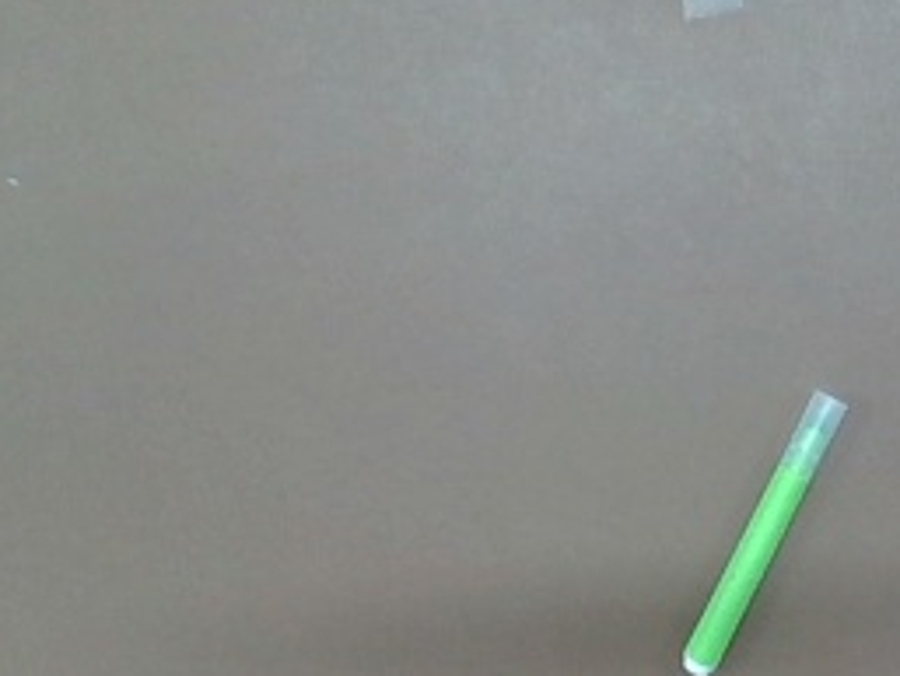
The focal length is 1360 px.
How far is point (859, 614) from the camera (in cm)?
58.0
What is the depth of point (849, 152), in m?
0.550
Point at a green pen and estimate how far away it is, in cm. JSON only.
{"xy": [772, 516], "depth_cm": 56.6}
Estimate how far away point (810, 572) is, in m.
0.578
